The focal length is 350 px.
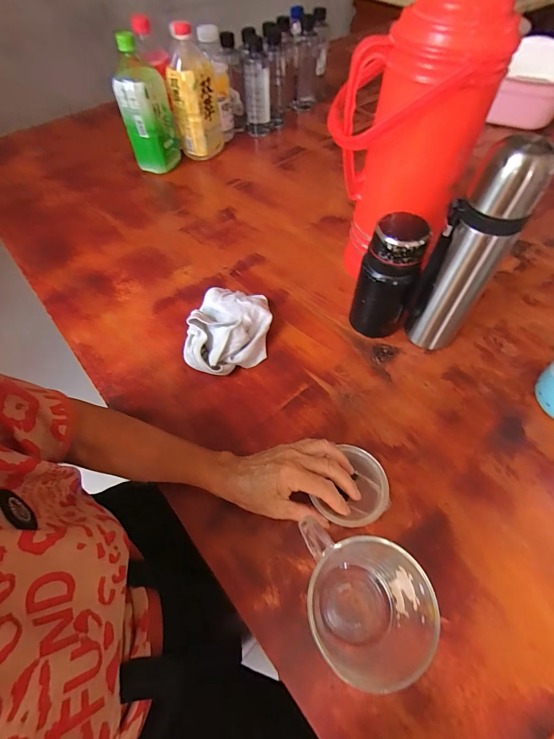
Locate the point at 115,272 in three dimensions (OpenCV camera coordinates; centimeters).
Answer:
(-27.3, -16.4, 58.8)

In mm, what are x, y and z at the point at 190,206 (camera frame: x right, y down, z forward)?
(-174, -326, 694)

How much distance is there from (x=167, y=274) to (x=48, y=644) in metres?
0.502

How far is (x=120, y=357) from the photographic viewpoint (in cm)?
49.4

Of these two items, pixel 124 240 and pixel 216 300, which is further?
pixel 124 240

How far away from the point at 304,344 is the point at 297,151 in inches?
22.64

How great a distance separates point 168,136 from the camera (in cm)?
73.4

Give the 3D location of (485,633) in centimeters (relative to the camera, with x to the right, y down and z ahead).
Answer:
(18.8, 23.7, 31.1)

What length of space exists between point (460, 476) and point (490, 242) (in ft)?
0.824

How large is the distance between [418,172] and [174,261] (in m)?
0.399

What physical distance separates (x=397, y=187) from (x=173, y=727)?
685 millimetres

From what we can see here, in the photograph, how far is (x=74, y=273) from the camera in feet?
1.958

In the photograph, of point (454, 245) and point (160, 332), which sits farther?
point (160, 332)

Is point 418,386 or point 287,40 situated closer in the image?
point 418,386

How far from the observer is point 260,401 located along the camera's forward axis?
1.470 ft

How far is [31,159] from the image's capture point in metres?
0.863

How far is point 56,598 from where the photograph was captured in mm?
242

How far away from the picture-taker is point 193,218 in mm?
676

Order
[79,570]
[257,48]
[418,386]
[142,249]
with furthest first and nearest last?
1. [257,48]
2. [142,249]
3. [418,386]
4. [79,570]

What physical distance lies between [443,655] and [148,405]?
0.400 metres

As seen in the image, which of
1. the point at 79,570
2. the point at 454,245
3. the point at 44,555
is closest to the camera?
the point at 44,555

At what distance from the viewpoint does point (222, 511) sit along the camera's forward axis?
37.8cm

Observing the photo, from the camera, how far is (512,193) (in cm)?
31.2
